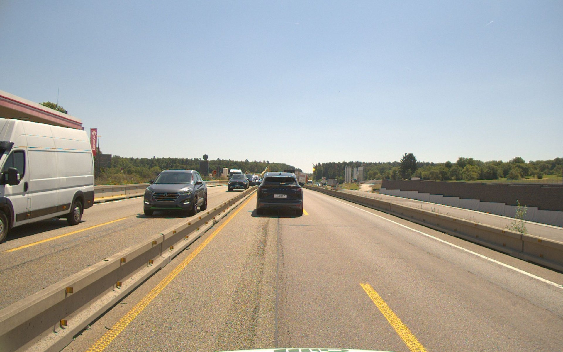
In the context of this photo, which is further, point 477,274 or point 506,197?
point 506,197

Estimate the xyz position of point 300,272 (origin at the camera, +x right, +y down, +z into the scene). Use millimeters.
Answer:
(230, 1509, 7559)

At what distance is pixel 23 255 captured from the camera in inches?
339

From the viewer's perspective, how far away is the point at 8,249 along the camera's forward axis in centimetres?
951

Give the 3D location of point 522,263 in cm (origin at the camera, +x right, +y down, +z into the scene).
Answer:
(458, 166, 918)

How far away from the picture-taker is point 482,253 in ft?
33.2

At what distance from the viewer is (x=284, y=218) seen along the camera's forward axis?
16.6 metres

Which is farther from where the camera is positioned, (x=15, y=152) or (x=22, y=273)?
(x=15, y=152)

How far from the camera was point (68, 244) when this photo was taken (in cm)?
1006

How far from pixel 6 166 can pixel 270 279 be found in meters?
8.22

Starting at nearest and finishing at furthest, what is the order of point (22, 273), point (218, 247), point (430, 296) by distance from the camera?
point (430, 296) → point (22, 273) → point (218, 247)

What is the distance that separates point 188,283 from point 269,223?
8205 mm

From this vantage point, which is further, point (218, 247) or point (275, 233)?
point (275, 233)

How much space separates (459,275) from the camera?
756 cm

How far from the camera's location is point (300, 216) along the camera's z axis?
58.1 feet

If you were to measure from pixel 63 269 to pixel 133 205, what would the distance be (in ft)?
52.3

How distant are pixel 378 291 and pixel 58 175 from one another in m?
9.79

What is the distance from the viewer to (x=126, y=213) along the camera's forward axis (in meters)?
18.3

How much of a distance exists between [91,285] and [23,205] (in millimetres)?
7165

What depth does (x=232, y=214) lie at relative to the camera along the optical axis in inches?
710

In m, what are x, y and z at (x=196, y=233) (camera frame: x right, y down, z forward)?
(-2.11, 1.35, 11.07)

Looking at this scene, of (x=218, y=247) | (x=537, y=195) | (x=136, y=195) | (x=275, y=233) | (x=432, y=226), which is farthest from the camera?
(x=537, y=195)

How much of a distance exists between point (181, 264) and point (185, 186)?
10205mm
